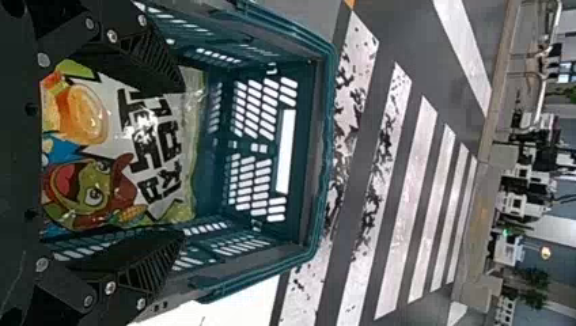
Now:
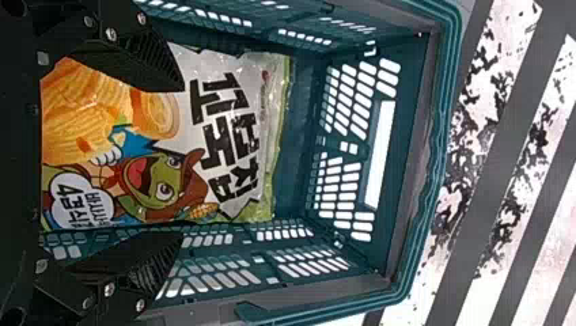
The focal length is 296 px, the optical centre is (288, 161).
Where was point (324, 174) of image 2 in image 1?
[237, 172]
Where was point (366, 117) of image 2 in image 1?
[272, 122]
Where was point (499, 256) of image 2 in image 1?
[367, 239]
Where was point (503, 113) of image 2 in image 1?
[360, 121]
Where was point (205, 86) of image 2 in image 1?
[132, 95]
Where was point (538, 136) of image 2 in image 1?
[385, 139]
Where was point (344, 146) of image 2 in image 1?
[255, 147]
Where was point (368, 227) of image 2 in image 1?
[281, 209]
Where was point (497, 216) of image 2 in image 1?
[363, 207]
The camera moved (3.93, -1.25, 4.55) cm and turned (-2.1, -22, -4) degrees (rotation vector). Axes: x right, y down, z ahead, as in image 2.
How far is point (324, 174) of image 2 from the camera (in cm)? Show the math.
Match in image 1: (237, 172)
Lens distortion: small
With the camera's turn undone = (237, 172) rotated by (2.1, 22, 4) degrees = (352, 161)
Parallax in x = 352 − 324 = 28 px
Pixels from centre = 352 − 288 = 64 px
Depth = (focal length × move right − pixels from centre × move ahead) ÷ parallax = (296 × 3.93 − 64 × 4.55) ÷ 28 = (1163.28 − 291.2) ÷ 28 = 872.08 ÷ 28 = 31.1 cm
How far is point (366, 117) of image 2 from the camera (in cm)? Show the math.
Match in image 1: (272, 122)
Lens distortion: small
With the camera's turn undone = (272, 122) rotated by (2.1, 22, 4) degrees = (393, 111)
Parallax in x = 393 − 366 = 27 px
Pixels from centre = 393 − 288 = 105 px
Depth = (focal length × move right − pixels from centre × move ahead) ÷ parallax = (296 × 3.93 − 105 × 4.55) ÷ 27 = (1163.28 − 477.75) ÷ 27 = 685.53 ÷ 27 = 25.4 cm
